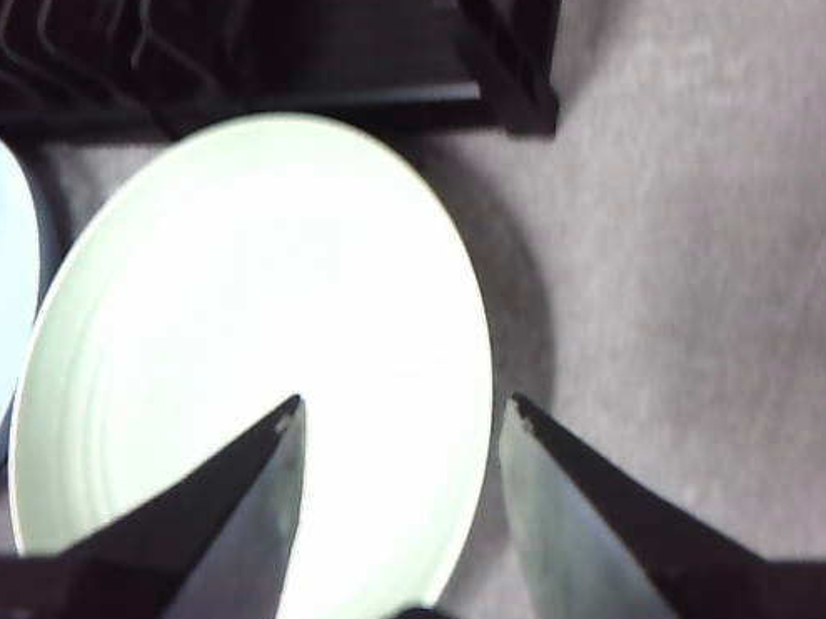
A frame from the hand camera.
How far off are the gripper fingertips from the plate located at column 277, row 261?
17.5cm

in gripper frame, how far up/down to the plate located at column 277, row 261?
3.3cm down

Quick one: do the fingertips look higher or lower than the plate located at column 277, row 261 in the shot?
lower

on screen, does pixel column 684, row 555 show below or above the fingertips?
below

